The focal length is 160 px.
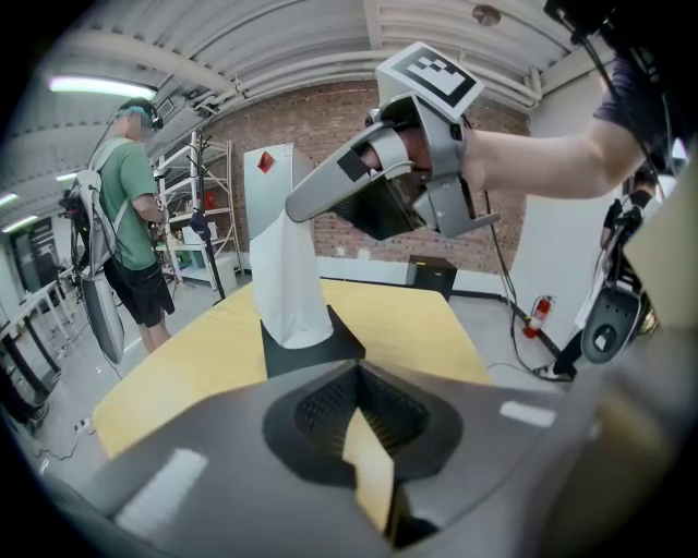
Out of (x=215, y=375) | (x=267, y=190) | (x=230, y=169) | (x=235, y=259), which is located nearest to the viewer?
(x=215, y=375)

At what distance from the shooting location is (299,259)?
0.15 meters

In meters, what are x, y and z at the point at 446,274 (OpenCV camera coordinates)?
(0.884, -0.044, 1.436)

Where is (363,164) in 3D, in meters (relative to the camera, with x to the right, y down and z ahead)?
(0.007, -0.079, 0.099)

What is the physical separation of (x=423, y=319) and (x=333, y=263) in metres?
1.76

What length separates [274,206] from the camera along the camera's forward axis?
1.30m

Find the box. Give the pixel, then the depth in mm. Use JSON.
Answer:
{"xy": [314, 352], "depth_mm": 176}

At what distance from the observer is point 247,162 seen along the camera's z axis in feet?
3.79

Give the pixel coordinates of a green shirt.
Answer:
[131, 219]

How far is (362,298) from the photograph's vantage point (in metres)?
0.44

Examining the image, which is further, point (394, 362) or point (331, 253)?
point (331, 253)

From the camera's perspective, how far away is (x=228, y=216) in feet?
6.57

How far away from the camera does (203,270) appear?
77.94 inches

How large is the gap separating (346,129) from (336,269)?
164.3 centimetres

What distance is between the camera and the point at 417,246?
1.81m

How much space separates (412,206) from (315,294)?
12.9cm

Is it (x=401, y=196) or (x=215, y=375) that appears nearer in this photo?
(x=401, y=196)

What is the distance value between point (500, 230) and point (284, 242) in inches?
92.15

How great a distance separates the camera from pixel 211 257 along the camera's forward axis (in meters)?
1.32

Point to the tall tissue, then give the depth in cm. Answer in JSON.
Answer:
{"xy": [288, 283], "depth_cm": 15.7}
